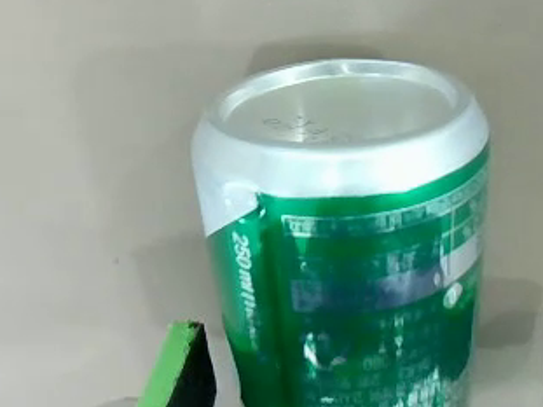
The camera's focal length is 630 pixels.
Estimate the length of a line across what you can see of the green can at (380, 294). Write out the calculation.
Actual size ≈ 5.0 cm
Opposite edges: (221, 299), (479, 291)
Size in the image = √((479 - 221)² + (299 - 291)²) = 258 px
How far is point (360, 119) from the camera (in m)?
0.106
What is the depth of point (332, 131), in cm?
10.3
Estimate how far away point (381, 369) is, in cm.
11.6
